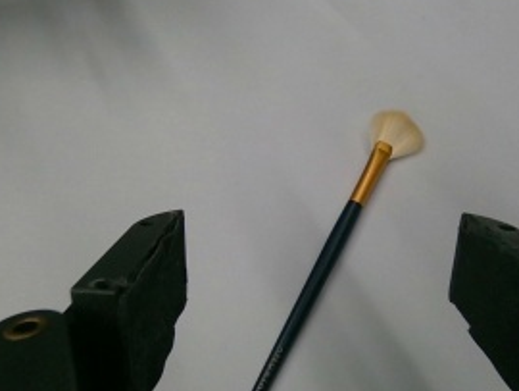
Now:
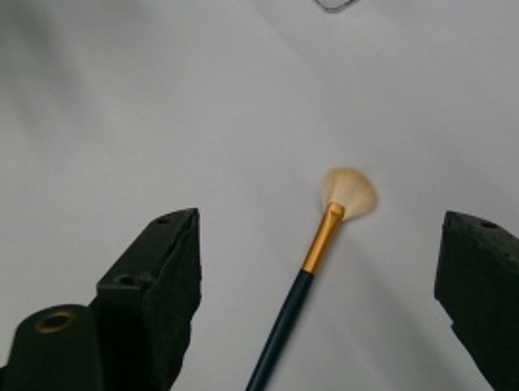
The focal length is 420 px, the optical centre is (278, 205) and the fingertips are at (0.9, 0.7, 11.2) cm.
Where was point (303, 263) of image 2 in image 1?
[351, 195]
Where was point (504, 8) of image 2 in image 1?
out of view
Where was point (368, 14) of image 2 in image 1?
out of view
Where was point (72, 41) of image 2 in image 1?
[144, 8]
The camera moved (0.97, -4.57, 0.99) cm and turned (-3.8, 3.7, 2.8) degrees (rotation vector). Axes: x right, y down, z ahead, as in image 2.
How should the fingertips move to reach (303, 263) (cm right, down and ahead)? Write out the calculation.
Match in image 1: (351, 195)
Lens distortion: small
Without the rotation = (351, 195) rotated by (3.8, -3.7, -2.8) degrees = (322, 164)
Disparity in y = 164 - 263 = -99 px
Pixels from centre = 164 - 205 = -41 px
Depth = (focal length * move down - pixels from centre * move ahead) / disparity = (420 * (-4.57) - (-41) * 0.99) / (-99) = (-1919.4 - (-40.59)) / (-99) = -1878.81 / (-99) = 19.0 cm
Right of the camera = (x - centre x) * depth / focal length = (303 - 278) * 19.0 / 420 = 1.1 cm
Down from the camera = (y - centre y) * depth / focal length = (263 - 205) * 19.0 / 420 = 2.6 cm
From the fingertips = (right, down, depth) - fingertips = (1.1, 2.6, 19.0) - (0.9, 0.7, 11.2) = (0.2, 1.9, 7.8) cm
If I closed now, would that point be between the fingertips? no
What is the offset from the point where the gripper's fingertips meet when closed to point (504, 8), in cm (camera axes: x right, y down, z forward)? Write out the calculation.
Match in image 1: out of view, so can't triangulate
Estimated depth: about 23.2 cm
Right of the camera: about 12.6 cm
Down from the camera: about -11.0 cm
From the fingertips = (right, down, depth) - fingertips = (12.6, -11.0, 23.2) - (0.9, 0.7, 11.2) = (11.7, -11.7, 12.0) cm
If I closed now, would that point be between the fingertips? no
